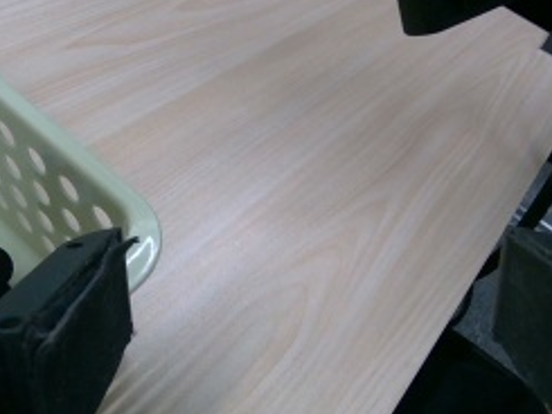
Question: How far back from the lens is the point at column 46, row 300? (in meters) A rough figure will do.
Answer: 0.07 meters.

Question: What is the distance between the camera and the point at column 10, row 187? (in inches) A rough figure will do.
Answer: 7 inches.

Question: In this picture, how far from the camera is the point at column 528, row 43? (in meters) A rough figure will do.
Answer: 0.43 meters.

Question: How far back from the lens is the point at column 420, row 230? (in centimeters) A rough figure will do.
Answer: 27 centimeters.

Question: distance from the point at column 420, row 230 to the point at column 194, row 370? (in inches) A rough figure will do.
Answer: 6 inches.

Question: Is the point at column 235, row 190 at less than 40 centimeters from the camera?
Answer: Yes.

